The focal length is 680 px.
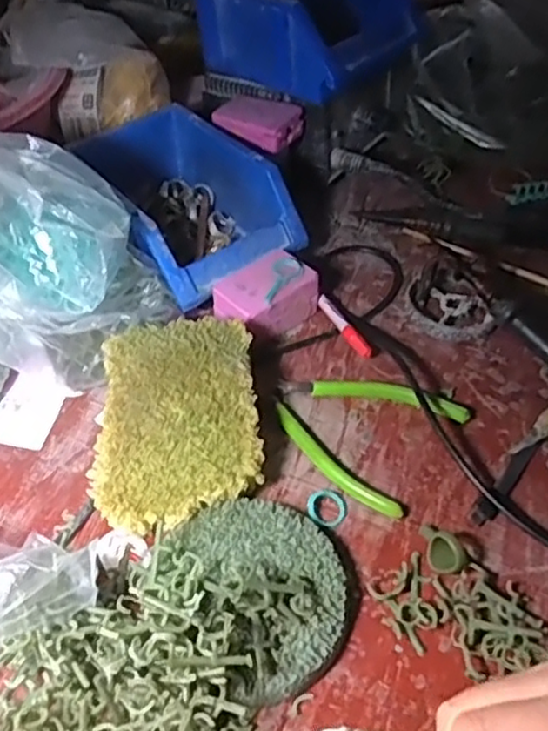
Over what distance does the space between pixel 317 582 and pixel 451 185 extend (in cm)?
42.3

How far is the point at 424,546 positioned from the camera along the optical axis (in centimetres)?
38.5

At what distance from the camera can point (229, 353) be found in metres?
0.428

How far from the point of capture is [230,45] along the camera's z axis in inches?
23.08

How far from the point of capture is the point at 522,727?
0.228 m

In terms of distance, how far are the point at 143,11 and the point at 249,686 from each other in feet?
2.033

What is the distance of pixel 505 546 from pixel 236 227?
342mm

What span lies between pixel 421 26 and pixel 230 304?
314mm

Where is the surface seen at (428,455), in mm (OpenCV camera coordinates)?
(97, 57, 432)

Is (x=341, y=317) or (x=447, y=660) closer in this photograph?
(x=447, y=660)

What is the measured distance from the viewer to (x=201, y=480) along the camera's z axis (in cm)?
38.1

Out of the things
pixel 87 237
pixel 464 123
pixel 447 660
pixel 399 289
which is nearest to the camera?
pixel 447 660

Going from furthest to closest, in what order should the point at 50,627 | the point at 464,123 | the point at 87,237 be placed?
the point at 464,123
the point at 87,237
the point at 50,627

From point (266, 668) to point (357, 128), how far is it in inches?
18.72

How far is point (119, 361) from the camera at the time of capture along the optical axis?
42.3cm

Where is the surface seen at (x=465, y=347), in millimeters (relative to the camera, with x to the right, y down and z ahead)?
(139, -13, 497)

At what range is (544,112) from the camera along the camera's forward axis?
2.008ft

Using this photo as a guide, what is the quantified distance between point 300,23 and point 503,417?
0.326 meters

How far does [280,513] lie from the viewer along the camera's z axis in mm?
377

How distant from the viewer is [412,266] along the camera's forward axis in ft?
1.818

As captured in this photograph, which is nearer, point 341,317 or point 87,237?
point 87,237

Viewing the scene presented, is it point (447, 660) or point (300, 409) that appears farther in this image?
point (300, 409)

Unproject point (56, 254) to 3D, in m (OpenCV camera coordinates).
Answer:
(-0.137, -0.070, 0.419)
